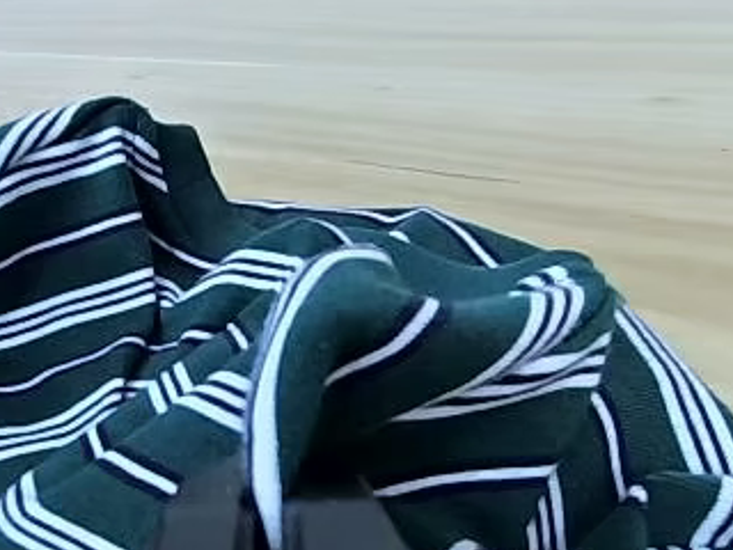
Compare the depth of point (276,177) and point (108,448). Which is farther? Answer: point (276,177)
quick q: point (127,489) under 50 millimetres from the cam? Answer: no
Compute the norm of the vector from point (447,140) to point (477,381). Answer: about 146 millimetres
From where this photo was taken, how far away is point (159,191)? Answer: about 186 millimetres
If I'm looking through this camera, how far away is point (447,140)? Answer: about 236 millimetres
